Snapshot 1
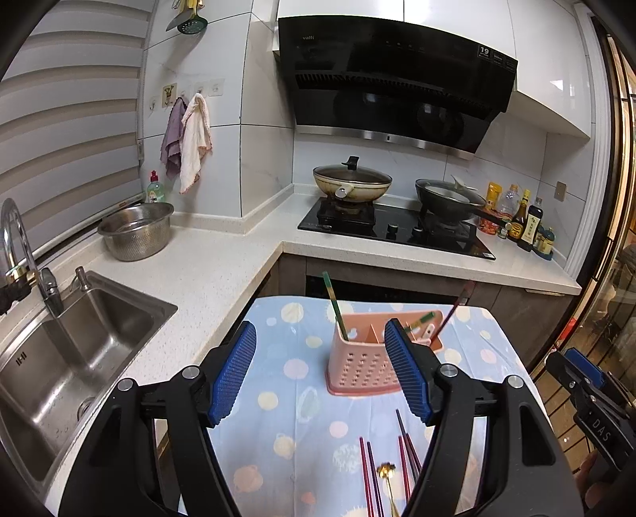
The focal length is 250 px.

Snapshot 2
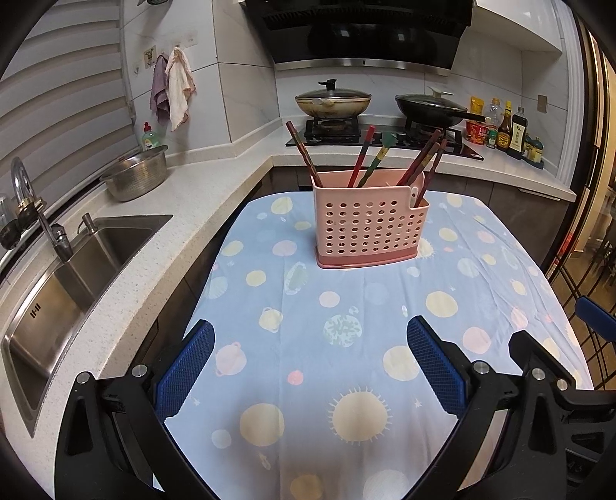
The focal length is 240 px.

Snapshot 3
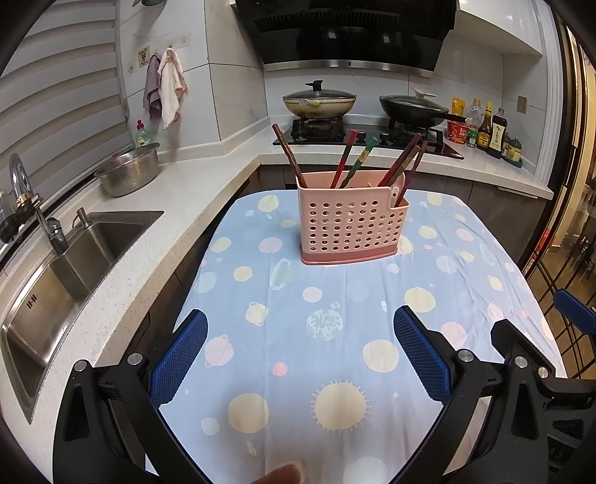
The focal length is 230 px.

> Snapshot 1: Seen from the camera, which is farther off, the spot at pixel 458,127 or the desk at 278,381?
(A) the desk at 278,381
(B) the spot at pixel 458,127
B
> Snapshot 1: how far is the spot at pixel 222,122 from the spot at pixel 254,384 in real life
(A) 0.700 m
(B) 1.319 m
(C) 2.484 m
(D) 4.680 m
A
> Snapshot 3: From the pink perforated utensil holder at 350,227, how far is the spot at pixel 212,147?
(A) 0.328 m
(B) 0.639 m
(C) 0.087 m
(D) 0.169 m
B
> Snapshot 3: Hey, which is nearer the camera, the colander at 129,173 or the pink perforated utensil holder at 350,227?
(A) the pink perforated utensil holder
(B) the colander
A
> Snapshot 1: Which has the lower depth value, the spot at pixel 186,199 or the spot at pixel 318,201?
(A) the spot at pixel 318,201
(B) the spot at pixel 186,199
B
